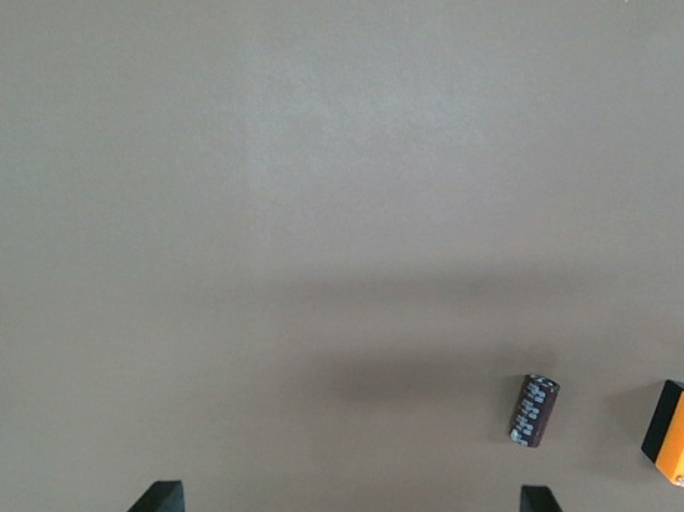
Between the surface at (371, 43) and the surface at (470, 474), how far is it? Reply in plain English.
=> Looks like 407 millimetres.
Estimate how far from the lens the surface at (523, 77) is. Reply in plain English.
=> 487 millimetres from the camera.
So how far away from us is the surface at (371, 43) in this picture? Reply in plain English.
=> Depth: 496 millimetres.
